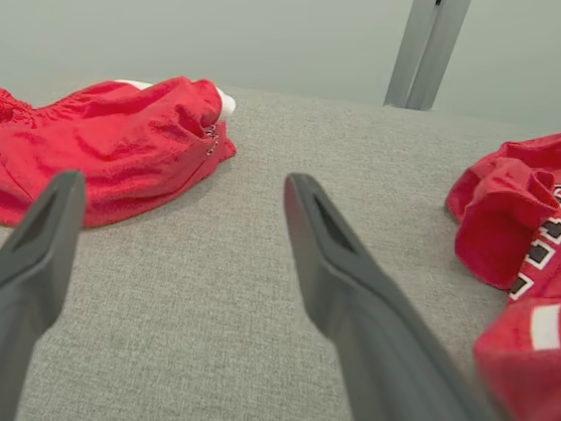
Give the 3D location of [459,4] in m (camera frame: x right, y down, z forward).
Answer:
(0.255, -0.299, 0.741)

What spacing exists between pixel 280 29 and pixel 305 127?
1.266ft

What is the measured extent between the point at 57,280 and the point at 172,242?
204 millimetres

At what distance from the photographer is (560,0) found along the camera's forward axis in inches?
29.05

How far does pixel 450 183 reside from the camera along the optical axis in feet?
1.25

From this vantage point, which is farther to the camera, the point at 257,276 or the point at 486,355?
the point at 257,276

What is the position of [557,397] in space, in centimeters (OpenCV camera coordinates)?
(9.7, 6.6, 20.2)

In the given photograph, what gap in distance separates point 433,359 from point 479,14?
0.79 meters

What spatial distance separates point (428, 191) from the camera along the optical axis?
0.37 metres

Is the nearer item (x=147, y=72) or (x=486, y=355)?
(x=486, y=355)

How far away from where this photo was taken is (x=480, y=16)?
750 mm

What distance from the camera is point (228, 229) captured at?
0.979 ft

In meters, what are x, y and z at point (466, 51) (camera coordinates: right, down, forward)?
(0.274, -0.241, 0.779)

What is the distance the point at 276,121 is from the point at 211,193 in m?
0.13

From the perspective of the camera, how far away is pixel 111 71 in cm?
77.4

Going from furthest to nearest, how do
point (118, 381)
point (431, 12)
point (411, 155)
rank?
point (431, 12) → point (411, 155) → point (118, 381)

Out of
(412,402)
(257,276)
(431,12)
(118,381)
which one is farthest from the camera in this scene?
(431,12)

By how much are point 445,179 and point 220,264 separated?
194 millimetres

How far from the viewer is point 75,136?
0.953ft

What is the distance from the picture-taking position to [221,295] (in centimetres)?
25.9

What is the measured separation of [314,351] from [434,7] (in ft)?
2.13

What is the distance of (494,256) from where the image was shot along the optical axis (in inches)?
11.25
